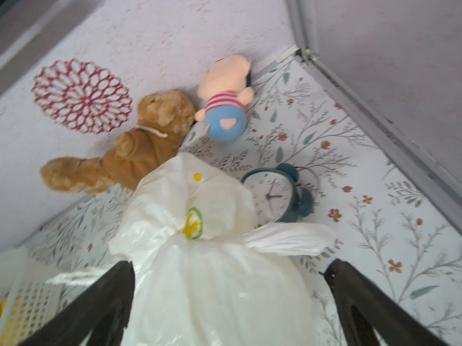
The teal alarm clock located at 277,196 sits 8.1 in from the gripper's fingertips.
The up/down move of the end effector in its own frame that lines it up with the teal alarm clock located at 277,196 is 3.5 in down.
